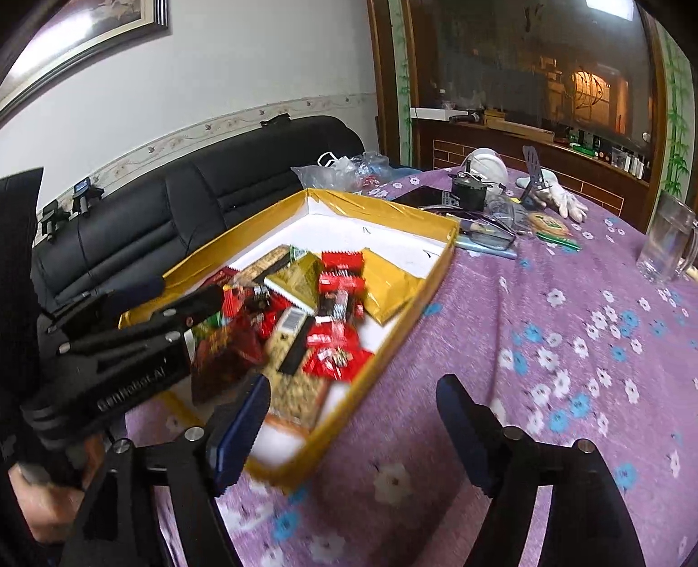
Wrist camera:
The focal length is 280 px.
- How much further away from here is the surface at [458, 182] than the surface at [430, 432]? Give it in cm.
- Depth difference is 23.3 centimeters.
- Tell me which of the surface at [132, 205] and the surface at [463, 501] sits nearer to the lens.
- The surface at [463, 501] is closer to the camera.
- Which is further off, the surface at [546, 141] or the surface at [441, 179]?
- The surface at [546, 141] is more distant.
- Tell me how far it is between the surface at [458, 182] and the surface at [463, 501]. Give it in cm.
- The distance is about 40.8 centimeters.
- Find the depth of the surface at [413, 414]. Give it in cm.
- It's 16.8 centimeters away.
